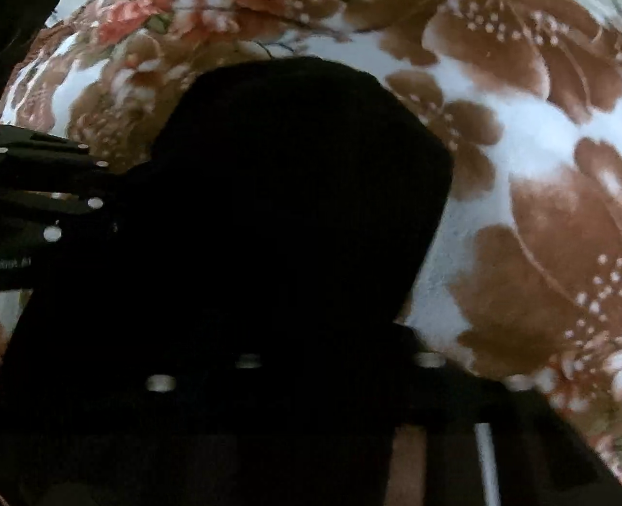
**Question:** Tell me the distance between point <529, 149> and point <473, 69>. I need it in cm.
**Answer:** 5.8

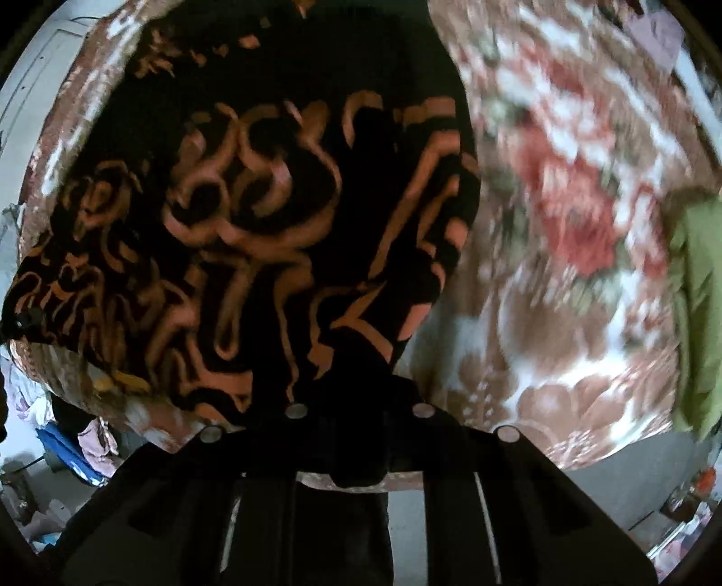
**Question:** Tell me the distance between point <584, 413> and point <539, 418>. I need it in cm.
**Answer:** 7.6

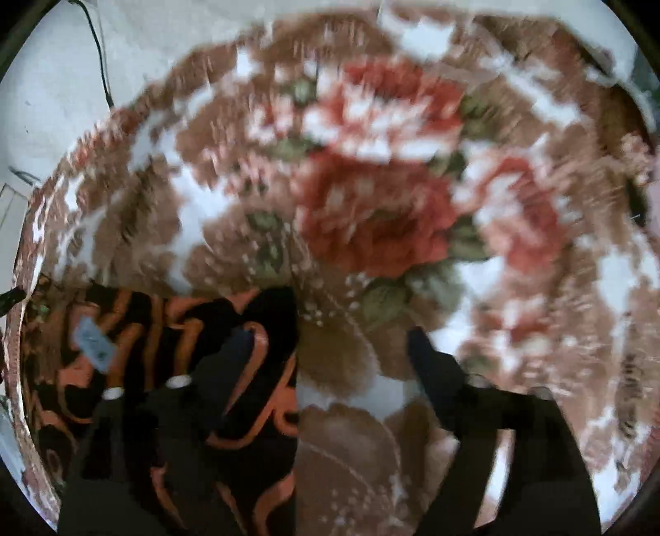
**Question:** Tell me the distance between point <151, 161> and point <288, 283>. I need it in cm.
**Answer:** 31.1

